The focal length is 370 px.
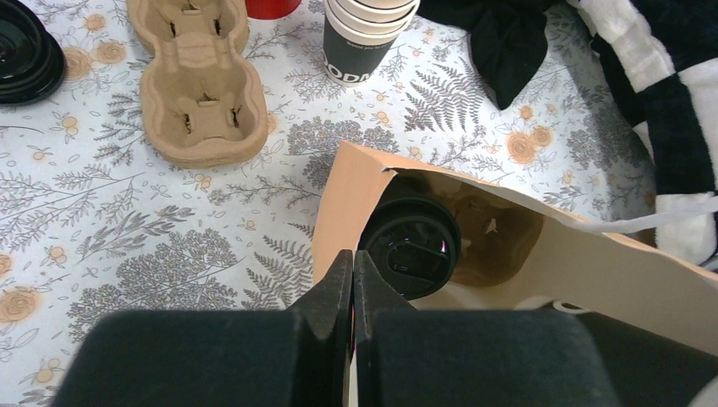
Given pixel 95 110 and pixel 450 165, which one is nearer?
pixel 95 110

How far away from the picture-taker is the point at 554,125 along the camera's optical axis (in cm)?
50.9

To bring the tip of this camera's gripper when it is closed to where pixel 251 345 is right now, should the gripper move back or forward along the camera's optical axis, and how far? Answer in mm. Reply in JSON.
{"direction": "back", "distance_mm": 117}

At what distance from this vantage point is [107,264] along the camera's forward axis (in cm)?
34.3

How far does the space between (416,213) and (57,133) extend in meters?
0.366

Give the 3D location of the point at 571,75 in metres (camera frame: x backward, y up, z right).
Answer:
(-0.539, 0.196, 0.315)

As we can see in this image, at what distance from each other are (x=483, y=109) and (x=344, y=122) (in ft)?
0.633

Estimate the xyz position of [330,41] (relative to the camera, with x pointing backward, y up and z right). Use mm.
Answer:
(-377, 172, -31)

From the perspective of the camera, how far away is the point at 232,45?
1.141 ft

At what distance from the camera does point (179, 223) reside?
0.366 m

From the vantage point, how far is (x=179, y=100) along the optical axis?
13.64 inches

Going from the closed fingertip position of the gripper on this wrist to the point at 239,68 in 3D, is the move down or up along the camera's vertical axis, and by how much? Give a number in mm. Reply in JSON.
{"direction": "up", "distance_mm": 152}

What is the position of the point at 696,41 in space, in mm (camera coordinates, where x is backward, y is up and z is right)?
(-403, 185, 374)

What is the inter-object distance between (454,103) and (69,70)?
1.440 ft

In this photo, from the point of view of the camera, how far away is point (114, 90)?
381mm

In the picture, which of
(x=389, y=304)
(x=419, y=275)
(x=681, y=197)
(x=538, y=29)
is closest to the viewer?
(x=389, y=304)

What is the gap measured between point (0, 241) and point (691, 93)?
735 mm

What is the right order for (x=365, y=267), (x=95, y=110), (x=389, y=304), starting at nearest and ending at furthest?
(x=389, y=304) → (x=365, y=267) → (x=95, y=110)

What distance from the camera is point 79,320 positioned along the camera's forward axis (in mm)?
328

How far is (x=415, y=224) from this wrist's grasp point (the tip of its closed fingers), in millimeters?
107

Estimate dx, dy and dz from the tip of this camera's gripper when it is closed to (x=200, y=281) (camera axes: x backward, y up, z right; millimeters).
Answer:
(-209, -54, -157)

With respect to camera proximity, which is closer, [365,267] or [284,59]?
[365,267]

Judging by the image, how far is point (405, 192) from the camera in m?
0.256

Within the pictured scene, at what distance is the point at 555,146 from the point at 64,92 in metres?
0.590

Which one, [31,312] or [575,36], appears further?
[575,36]

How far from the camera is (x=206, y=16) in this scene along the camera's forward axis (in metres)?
0.389

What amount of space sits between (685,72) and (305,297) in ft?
1.762
